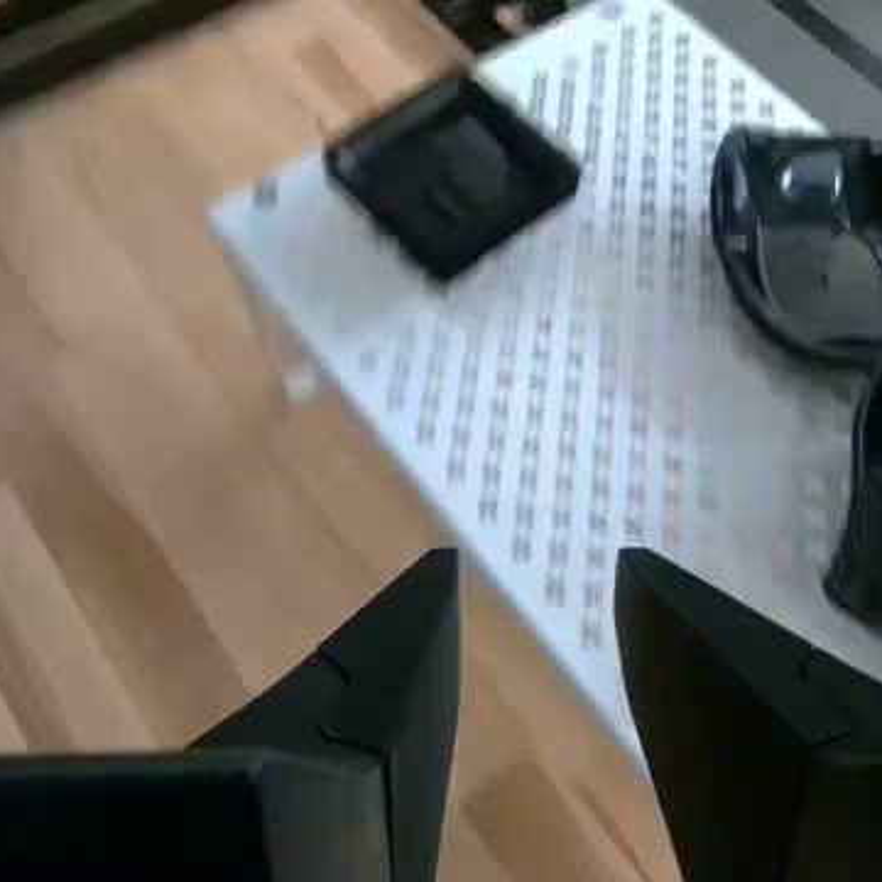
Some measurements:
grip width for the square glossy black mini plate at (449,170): 63 mm
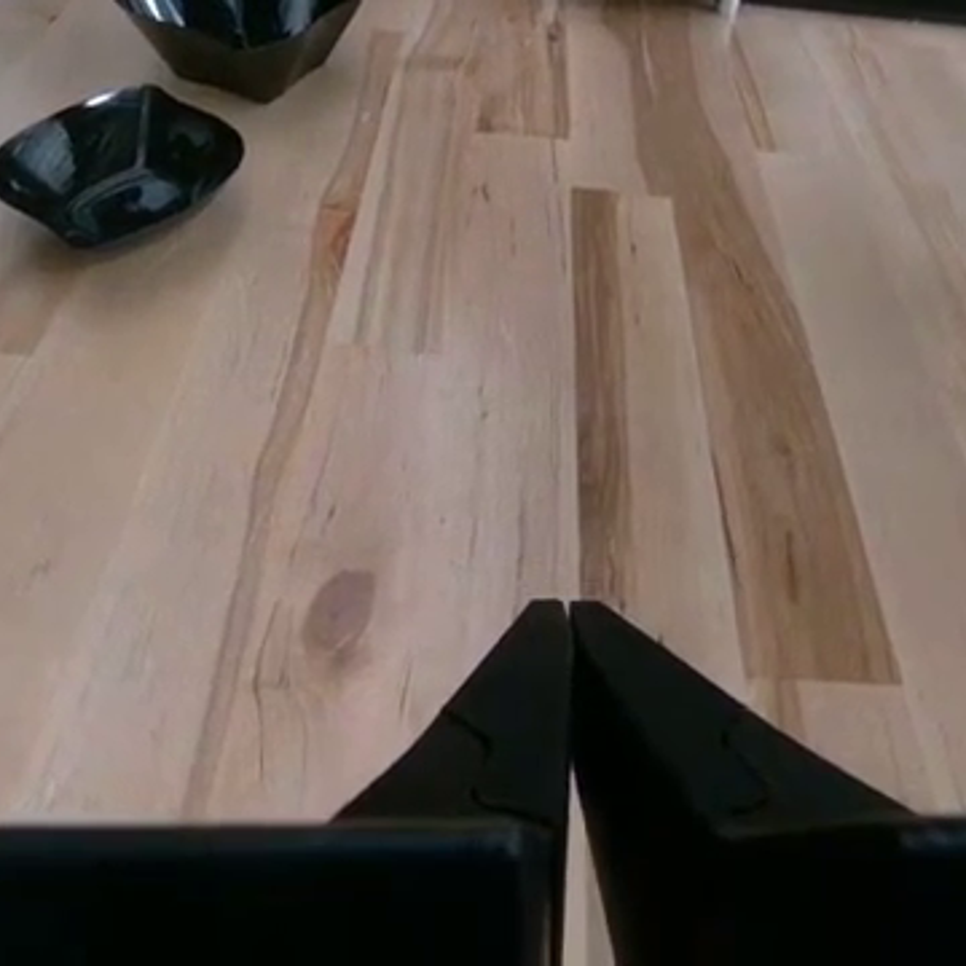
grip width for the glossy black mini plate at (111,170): 87 mm
